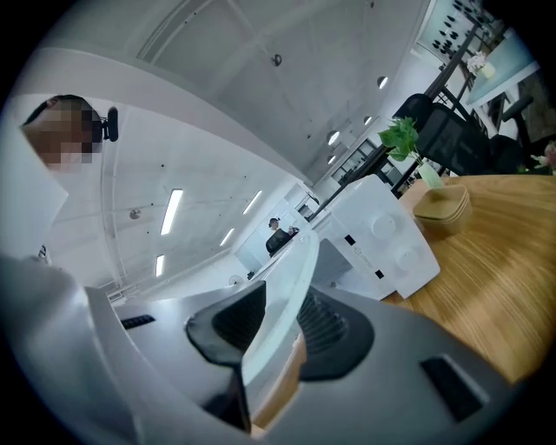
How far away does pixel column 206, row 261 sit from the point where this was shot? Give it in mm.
Roughly 4622 mm from the viewpoint.
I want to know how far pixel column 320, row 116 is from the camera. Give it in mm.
It's roughly 2865 mm from the lens.
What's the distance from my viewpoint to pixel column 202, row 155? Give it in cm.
I'd estimate 220.7 cm.
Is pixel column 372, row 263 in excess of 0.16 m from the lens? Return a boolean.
true
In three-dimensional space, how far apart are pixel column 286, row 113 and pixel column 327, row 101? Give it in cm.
140.1 cm or so.
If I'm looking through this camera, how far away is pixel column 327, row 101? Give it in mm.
Pixel column 327, row 101 sits about 2529 mm away.
